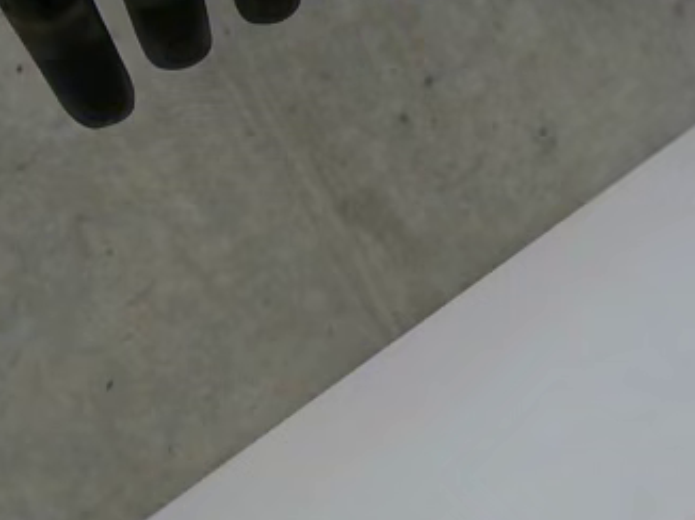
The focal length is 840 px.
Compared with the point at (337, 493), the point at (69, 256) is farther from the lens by 12.4 cm.
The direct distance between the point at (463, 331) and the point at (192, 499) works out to 23.6 cm.
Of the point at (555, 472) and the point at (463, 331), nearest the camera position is the point at (555, 472).
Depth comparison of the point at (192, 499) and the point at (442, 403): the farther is the point at (192, 499).
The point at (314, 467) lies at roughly 54.6 cm from the camera.
